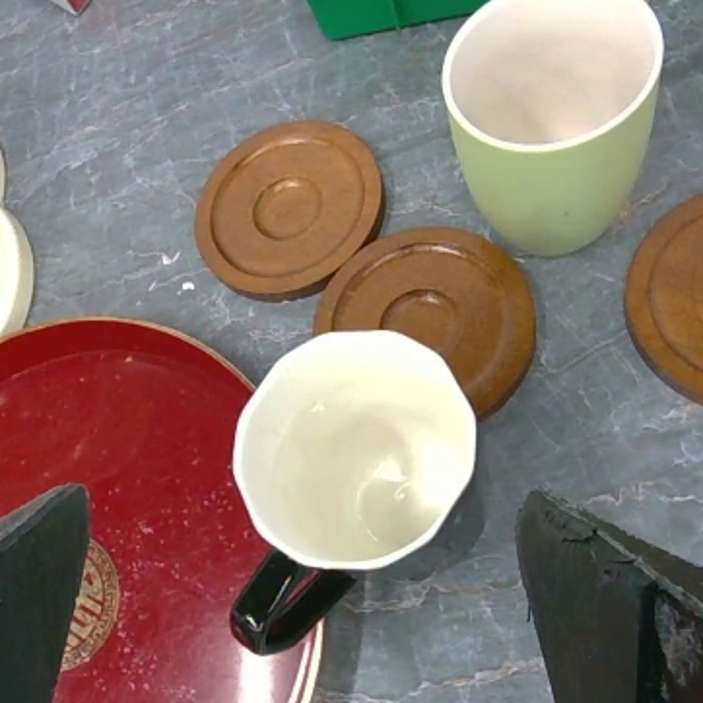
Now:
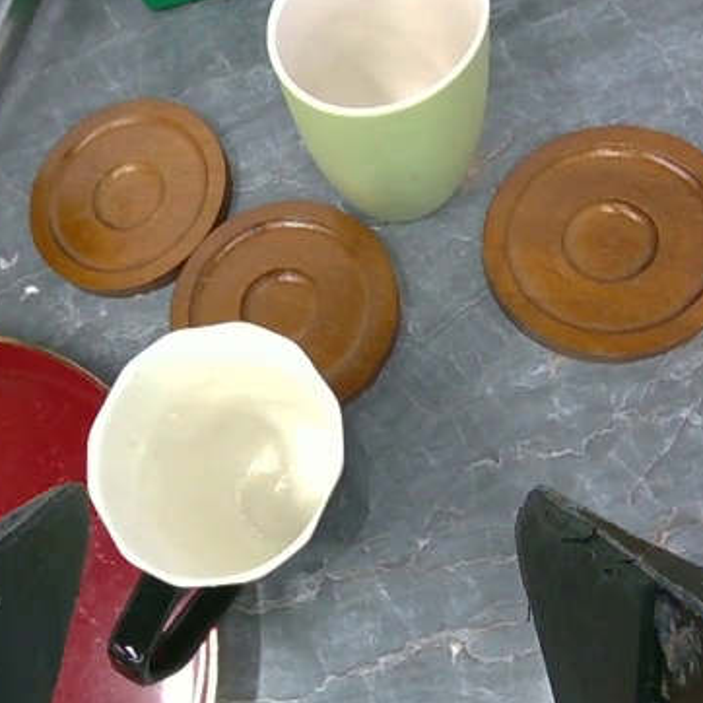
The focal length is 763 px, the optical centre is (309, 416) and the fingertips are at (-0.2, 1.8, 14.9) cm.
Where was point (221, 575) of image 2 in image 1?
[343, 561]
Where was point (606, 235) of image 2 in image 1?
out of view
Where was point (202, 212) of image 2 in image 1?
[355, 230]
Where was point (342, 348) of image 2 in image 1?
[474, 371]
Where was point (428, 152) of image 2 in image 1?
[582, 191]
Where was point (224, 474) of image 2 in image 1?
[350, 474]
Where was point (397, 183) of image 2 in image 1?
[548, 219]
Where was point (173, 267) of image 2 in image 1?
[321, 277]
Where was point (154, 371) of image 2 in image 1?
[304, 367]
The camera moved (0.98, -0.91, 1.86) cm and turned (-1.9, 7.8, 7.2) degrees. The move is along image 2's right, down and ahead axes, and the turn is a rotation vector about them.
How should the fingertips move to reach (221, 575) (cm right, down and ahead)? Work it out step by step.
Match in image 1: (343, 561)
Lens distortion: small
With the camera's turn undone = (343, 561) rotated by (1.9, -7.8, -7.2) degrees = (256, 536)
Parallax in y = 536 - 575 = -39 px
Pixels from centre = 536 - 416 = 120 px
Depth = (focal length · move down - pixels from centre · move ahead) / parallax = (763 · (-0.91) - 120 · 1.86) / (-39) = (-694.33 - 223.2) / (-39) = -917.53 / (-39) = 23.5 cm
Right of the camera = (x - centre x) · depth / focal length = (221 - 309) · 23.5 / 763 = -2.7 cm
Down from the camera = (y - centre y) · depth / focal length = (575 - 416) · 23.5 / 763 = 4.9 cm
Offset = (right, down, depth) - fingertips = (-2.7, 4.9, 23.5) - (-0.2, 1.8, 14.9) = (-2.5, 3.1, 8.6) cm
Between the fingers? no
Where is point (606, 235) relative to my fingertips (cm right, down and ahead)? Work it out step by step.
Match in image 1: out of view, so can't triangulate
Depth by eye ≈ 33.6 cm
Right of the camera = (x - centre x) · depth / focal length = (606 - 309) · 33.6 / 763 = 13.1 cm
Down from the camera = (y - centre y) · depth / focal length = (235 - 416) · 33.6 / 763 = -8.0 cm
Offset = (right, down, depth) - fingertips = (13.1, -8.0, 33.6) - (-0.2, 1.8, 14.9) = (13.3, -9.8, 18.7) cm
Between the fingers? no
